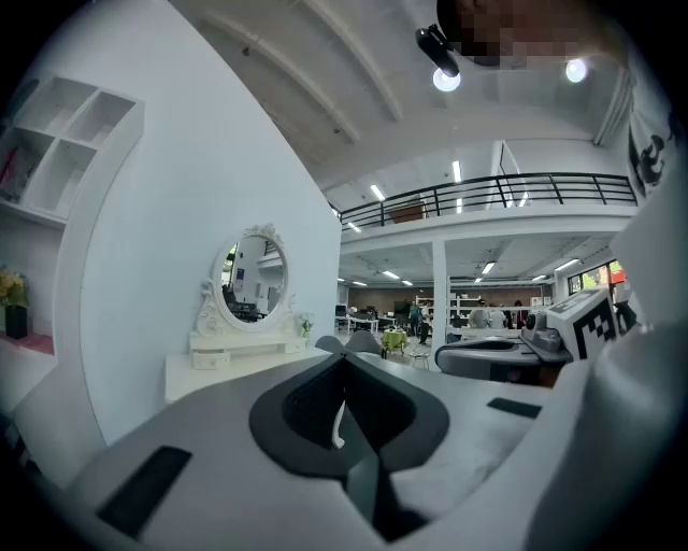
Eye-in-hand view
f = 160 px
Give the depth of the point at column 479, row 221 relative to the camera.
2.25m
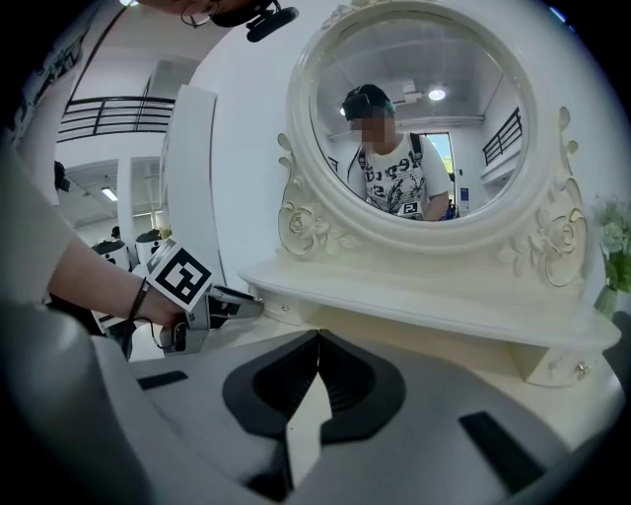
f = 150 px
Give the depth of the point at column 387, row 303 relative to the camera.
0.18m
